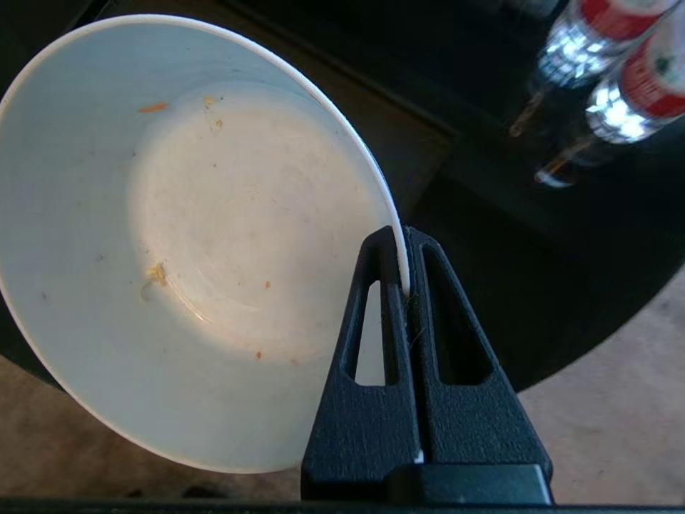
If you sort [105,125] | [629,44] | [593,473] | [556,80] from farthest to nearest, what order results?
[593,473], [556,80], [629,44], [105,125]

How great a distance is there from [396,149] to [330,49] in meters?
0.125

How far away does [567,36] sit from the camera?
38.8cm

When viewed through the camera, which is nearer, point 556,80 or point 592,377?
point 556,80

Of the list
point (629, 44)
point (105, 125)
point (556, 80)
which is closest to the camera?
point (105, 125)

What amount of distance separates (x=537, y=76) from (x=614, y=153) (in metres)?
0.104

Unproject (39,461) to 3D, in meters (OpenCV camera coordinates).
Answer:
(-0.538, 0.364, 0.833)

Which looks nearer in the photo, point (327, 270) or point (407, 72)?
point (327, 270)

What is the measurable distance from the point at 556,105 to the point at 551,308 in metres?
0.194

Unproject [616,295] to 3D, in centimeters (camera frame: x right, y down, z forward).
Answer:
(24.0, 3.3, 38.8)

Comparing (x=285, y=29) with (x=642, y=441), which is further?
(x=642, y=441)

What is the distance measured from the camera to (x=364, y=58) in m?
0.447

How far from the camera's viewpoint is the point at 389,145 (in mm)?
420

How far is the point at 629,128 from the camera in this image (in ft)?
1.225

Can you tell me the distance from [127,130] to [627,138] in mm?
402

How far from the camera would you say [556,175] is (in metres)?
0.418

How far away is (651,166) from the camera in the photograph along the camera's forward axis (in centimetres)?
41.2

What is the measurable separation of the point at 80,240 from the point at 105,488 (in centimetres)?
84.4

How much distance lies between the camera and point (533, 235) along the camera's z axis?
410mm

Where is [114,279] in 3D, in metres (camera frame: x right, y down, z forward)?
(-0.083, 0.008, 0.170)

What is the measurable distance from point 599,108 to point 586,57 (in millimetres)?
46

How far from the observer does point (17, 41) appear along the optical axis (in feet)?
1.526

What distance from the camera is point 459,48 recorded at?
1.457 feet
